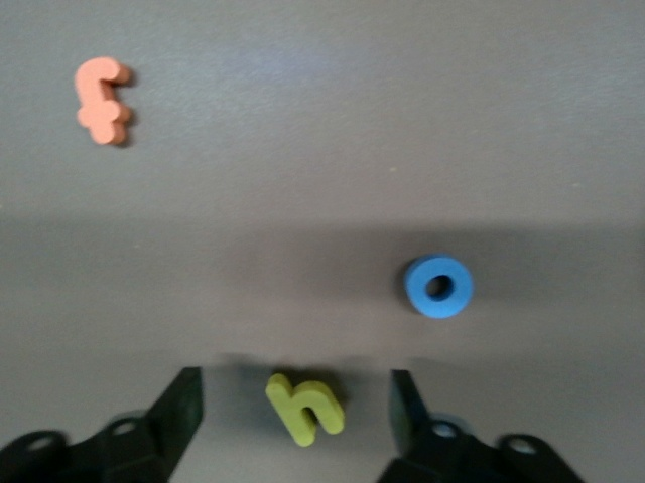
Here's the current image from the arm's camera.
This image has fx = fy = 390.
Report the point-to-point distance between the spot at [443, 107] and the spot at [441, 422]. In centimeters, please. 11.0 cm.
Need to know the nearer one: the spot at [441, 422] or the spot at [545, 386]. The spot at [441, 422].
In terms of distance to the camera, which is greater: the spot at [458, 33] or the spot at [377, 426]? The spot at [377, 426].
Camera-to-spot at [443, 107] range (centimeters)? 14.7 cm.
